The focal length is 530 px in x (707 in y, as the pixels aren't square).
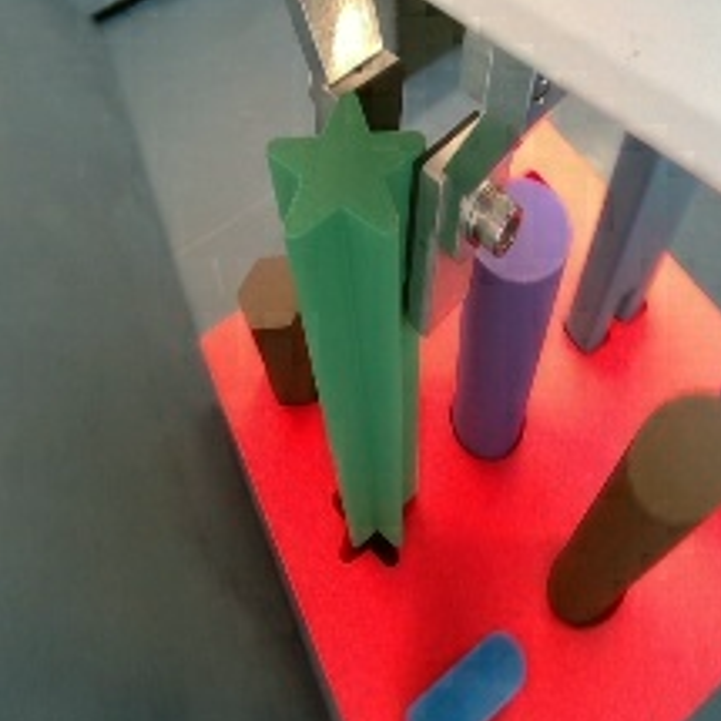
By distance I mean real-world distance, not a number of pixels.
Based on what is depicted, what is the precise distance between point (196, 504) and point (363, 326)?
0.571 ft

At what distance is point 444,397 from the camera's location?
258 millimetres

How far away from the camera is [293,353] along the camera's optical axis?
0.770ft

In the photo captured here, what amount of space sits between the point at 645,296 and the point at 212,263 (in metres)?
0.270

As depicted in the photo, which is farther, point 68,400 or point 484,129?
point 68,400

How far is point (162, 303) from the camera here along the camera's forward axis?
0.334 metres

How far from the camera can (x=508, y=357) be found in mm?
187

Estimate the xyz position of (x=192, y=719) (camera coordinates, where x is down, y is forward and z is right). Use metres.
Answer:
(0.108, 0.207, -0.067)

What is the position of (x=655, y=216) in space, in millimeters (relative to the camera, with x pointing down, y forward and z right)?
(-42, 203, 115)

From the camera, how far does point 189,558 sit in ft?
0.807

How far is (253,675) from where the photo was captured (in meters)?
0.234

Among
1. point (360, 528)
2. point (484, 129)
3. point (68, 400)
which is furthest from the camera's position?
point (68, 400)

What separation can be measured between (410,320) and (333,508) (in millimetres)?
121

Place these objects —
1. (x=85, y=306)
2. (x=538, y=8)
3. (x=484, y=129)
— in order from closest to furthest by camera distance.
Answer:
(x=538, y=8)
(x=484, y=129)
(x=85, y=306)

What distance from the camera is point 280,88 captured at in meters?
0.435

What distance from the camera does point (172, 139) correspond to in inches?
16.74

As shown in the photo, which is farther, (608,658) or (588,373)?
(588,373)

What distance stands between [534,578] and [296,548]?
104 mm

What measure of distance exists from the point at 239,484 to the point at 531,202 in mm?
195

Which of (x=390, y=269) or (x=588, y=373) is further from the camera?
(x=588, y=373)

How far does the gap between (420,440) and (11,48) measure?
1.208 feet

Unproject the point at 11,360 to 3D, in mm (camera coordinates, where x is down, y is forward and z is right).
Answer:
(0, 243, -162)

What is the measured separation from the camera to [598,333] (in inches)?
9.78
